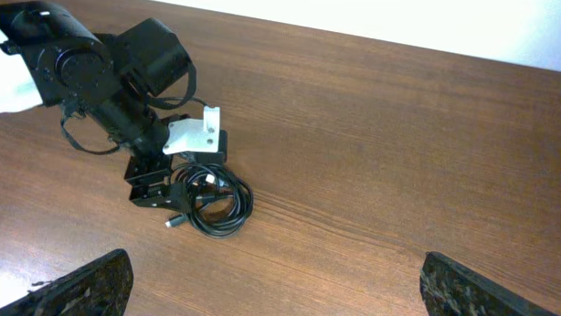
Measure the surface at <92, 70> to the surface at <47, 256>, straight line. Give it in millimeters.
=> 399
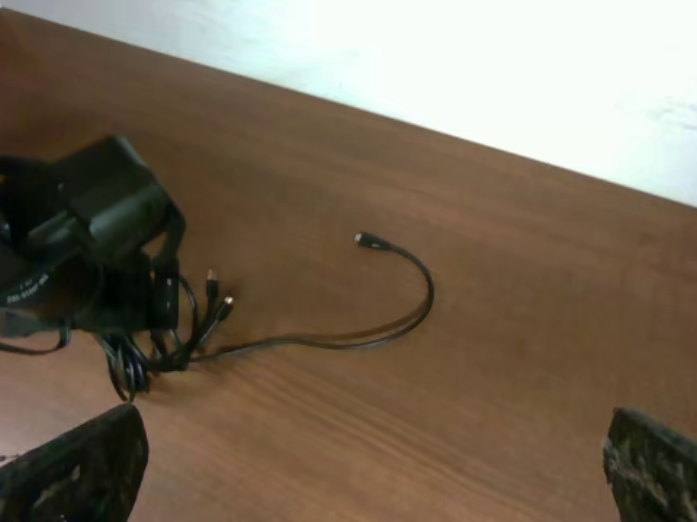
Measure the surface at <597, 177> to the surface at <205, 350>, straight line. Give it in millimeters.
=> 537
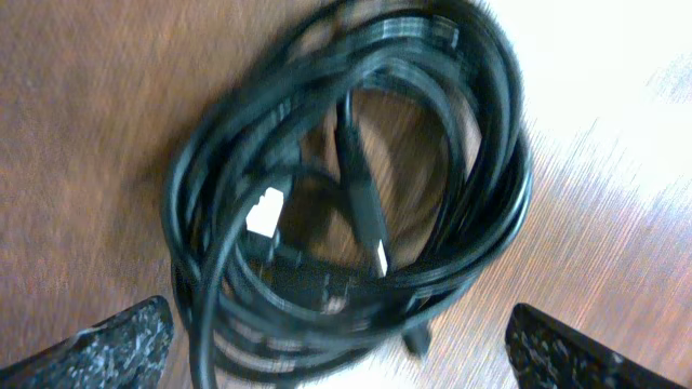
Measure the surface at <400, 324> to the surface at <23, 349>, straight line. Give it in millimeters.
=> 135
